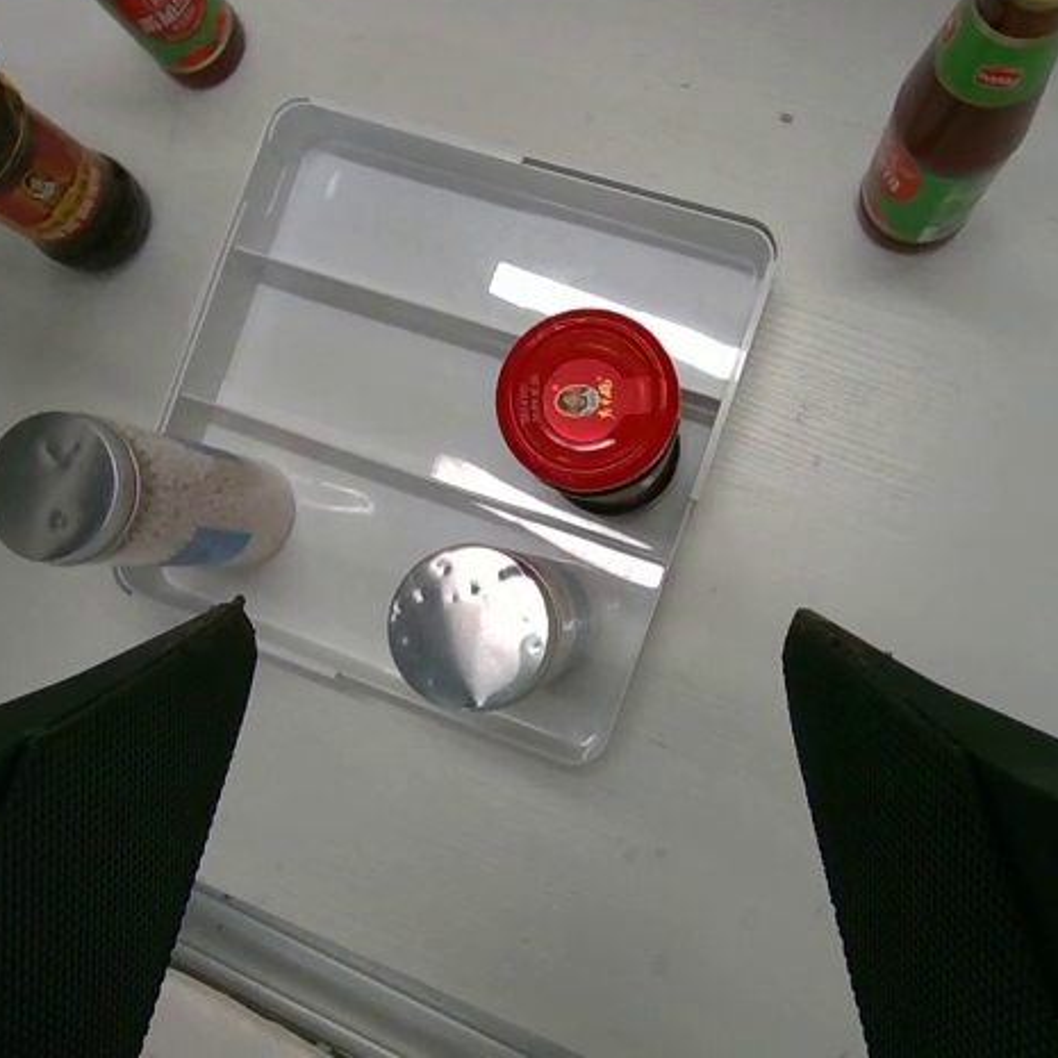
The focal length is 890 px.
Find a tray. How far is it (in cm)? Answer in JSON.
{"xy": [387, 260], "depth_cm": 47.7}
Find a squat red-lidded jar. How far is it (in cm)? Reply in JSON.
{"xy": [590, 381], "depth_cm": 31.7}
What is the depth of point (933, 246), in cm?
44.0
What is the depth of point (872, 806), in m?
0.11
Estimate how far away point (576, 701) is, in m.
0.45
